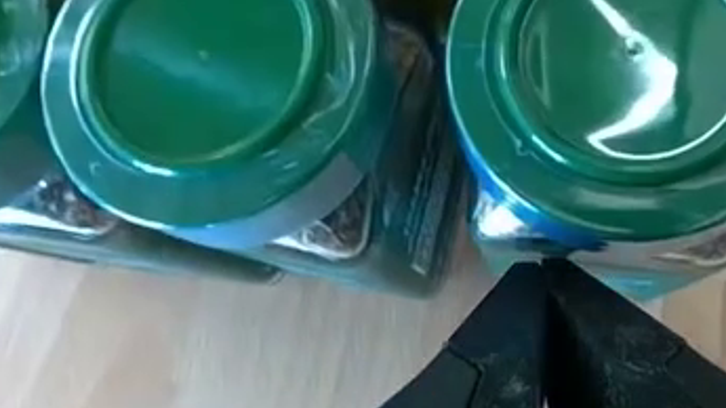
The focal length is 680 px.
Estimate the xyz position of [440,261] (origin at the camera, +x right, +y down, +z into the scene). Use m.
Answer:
(0.019, 0.014, 0.165)

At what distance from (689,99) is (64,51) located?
7.8 cm

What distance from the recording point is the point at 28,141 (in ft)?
0.320

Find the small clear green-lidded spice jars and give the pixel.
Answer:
(636, 51)

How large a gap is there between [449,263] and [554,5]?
0.105 meters

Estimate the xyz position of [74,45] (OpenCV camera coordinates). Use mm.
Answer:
(-36, -20, 92)

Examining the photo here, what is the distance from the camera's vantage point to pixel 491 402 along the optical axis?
0.061 meters

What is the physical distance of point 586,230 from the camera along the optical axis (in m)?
0.075

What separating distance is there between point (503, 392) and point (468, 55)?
39 mm

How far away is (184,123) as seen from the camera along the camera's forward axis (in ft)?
0.288

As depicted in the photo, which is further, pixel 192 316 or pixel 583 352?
pixel 192 316

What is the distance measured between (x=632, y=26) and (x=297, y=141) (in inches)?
1.67

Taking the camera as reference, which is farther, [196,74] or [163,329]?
[163,329]

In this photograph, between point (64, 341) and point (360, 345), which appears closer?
point (360, 345)

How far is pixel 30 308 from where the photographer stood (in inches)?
8.28

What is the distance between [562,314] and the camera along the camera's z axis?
8.3 cm

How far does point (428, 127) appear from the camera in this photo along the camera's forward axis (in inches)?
5.00

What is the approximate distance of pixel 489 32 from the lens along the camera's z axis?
0.261 feet
